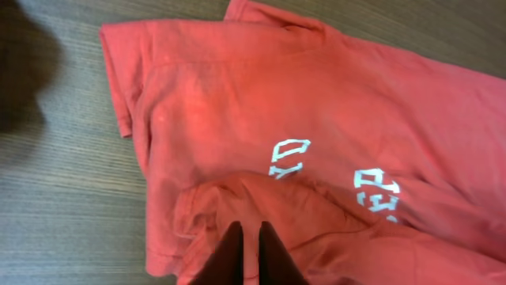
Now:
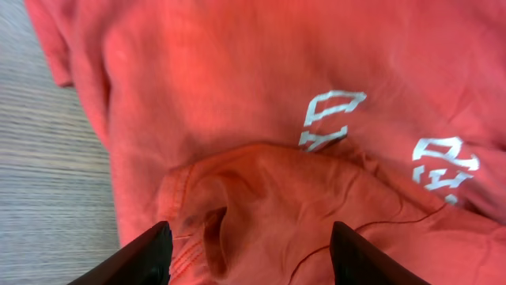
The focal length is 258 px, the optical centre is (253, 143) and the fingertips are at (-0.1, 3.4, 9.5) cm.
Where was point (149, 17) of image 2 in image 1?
[177, 98]
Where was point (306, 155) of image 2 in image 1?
[273, 181]
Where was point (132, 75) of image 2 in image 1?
[166, 130]
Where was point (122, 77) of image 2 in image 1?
[160, 131]
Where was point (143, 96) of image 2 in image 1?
[171, 141]
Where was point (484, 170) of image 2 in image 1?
[405, 193]
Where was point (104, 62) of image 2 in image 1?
[150, 123]
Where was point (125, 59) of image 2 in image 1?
[163, 121]
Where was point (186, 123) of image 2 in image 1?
[195, 159]
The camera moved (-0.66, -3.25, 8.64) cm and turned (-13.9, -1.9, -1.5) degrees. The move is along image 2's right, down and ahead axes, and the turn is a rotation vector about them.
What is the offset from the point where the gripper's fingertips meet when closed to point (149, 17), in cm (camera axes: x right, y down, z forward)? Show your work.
Match in image 1: (177, 98)
Lens distortion: small
Without the rotation = (177, 98) rotated by (13.9, 1.9, 1.5) degrees = (183, 28)
Disparity in x = 183 - 149 = 34 px
Pixels from centre = 183 - 253 = -70 px
Depth = (focal length * move right - pixels from centre * move ahead) / disparity = (258 * (-0.66) - (-70) * 8.64) / 34 = (-170.28 - (-604.8)) / 34 = 434.52 / 34 = 12.8 cm
Right of the camera = (x - centre x) * depth / focal length = (149 - 253) * 12.8 / 258 = -5.2 cm
Down from the camera = (y - centre y) * depth / focal length = (17 - 143) * 12.8 / 258 = -6.3 cm
From the fingertips = (right, down, depth) - fingertips = (-5.2, -6.3, 12.8) - (-0.1, 3.4, 9.5) = (-5.1, -9.7, 3.3) cm
Is that point where the fingertips would close? no
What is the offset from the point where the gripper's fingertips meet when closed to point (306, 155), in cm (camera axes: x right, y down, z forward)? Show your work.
Match in image 1: (273, 181)
Lens distortion: small
Without the rotation = (273, 181) rotated by (13.9, 1.9, 1.5) degrees = (281, 119)
Disparity in y = 119 - 155 = -36 px
Pixels from centre = 119 - 143 = -24 px
Depth = (focal length * move down - pixels from centre * move ahead) / disparity = (258 * (-3.25) - (-24) * 8.64) / (-36) = (-838.5 - (-207.36)) / (-36) = -631.14 / (-36) = 17.5 cm
Right of the camera = (x - centre x) * depth / focal length = (306 - 253) * 17.5 / 258 = 3.6 cm
Down from the camera = (y - centre y) * depth / focal length = (155 - 143) * 17.5 / 258 = 0.8 cm
From the fingertips = (right, down, depth) - fingertips = (3.6, 0.8, 17.5) - (-0.1, 3.4, 9.5) = (3.7, -2.6, 8.0) cm
Is that point where the fingertips would close? no
